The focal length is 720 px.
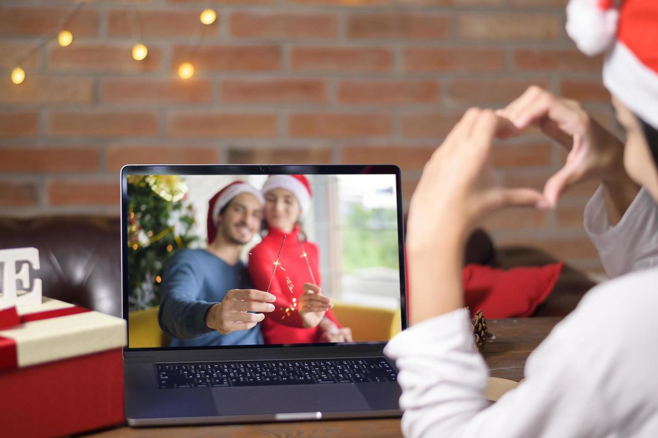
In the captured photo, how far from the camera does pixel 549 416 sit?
0.55 m

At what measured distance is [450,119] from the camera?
7.02 feet

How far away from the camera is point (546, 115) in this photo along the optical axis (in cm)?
81

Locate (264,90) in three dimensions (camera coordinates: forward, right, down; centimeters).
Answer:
(204, -18, -36)

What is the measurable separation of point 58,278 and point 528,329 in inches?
43.9

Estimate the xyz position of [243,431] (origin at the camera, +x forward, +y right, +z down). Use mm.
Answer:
(804, -96, 238)

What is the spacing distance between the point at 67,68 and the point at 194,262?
1087 mm

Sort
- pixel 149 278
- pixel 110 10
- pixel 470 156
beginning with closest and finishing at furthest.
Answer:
pixel 470 156, pixel 149 278, pixel 110 10

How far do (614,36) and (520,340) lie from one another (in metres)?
0.73

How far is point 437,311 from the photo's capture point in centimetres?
67

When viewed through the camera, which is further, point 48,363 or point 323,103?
point 323,103

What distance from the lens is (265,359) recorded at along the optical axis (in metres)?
1.07

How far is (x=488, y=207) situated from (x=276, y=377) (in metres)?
0.42

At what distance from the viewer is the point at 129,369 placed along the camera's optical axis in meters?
1.00

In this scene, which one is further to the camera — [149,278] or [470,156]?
[149,278]

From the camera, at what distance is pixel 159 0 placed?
1.97 m

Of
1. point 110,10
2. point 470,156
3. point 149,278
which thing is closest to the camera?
point 470,156

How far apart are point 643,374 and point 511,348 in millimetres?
659

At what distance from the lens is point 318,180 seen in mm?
1200

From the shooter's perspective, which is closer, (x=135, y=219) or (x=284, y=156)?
(x=135, y=219)

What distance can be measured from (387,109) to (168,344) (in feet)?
4.02

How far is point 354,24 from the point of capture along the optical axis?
2.07 metres

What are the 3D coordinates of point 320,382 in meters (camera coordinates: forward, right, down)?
(0.95, -0.01, 0.22)
